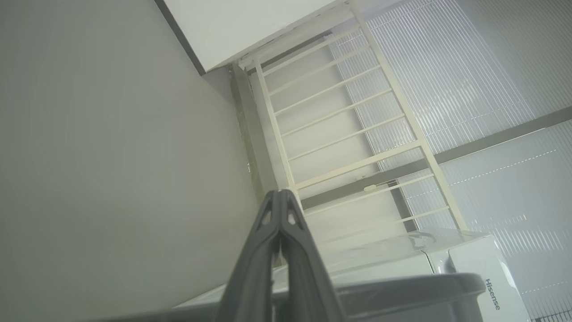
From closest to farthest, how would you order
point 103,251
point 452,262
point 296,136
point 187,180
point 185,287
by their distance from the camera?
point 452,262, point 103,251, point 185,287, point 187,180, point 296,136

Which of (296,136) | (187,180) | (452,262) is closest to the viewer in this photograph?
(452,262)

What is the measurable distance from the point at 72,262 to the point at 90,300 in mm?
96

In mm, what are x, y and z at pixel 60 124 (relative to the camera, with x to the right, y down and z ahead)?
(-592, -124, 532)

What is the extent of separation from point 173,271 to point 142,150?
1.405ft

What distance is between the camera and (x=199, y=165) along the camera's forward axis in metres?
1.02

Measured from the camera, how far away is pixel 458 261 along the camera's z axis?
39.6 cm

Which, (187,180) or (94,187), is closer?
(94,187)

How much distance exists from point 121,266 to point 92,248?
86mm

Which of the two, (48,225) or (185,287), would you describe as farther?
(185,287)

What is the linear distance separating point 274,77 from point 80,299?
1.55 meters

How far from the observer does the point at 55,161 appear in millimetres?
497

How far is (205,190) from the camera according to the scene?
0.99 m

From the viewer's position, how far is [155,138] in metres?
0.83

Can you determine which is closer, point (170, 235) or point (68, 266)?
point (68, 266)

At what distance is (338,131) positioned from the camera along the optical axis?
4.459ft

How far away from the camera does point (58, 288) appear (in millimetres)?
421

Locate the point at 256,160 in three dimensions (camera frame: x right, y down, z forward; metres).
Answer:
(-0.204, -0.075, 1.422)

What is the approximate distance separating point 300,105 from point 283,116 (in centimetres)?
13.8

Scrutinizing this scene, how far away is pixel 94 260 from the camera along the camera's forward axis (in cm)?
50.3

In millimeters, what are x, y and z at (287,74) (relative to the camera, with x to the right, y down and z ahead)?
(-7, -708, 1562)

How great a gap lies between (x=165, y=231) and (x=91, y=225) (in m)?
0.22

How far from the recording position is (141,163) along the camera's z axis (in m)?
0.73
